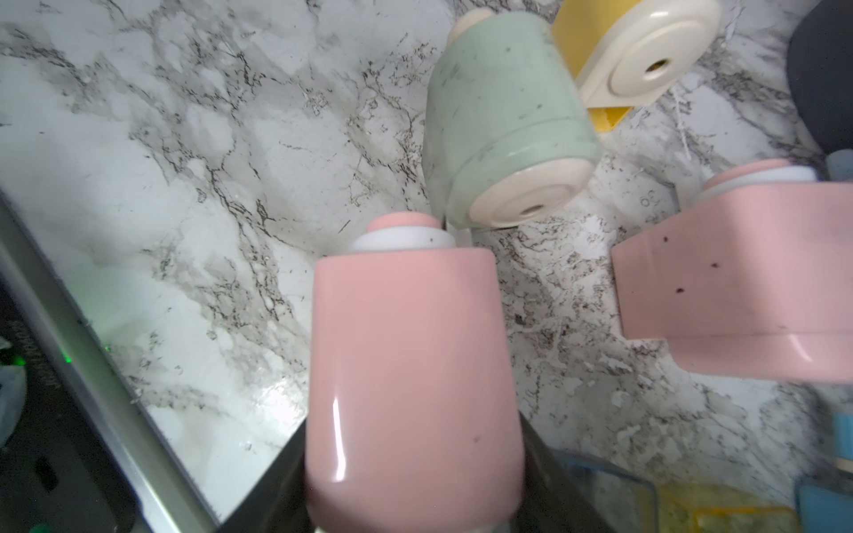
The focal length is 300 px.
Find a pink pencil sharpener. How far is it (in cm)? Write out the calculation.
Position in the image: (412, 369)
Edges: (310, 372), (512, 372)
Apparent span = 512 - 310 = 202 px
Physical span ~ 5.2 cm
Depth = focal length * physical span / apparent span = 300 * 5.2 / 202 = 7.7 cm
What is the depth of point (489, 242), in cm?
18.1
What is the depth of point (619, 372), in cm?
16.4
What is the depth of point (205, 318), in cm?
16.6
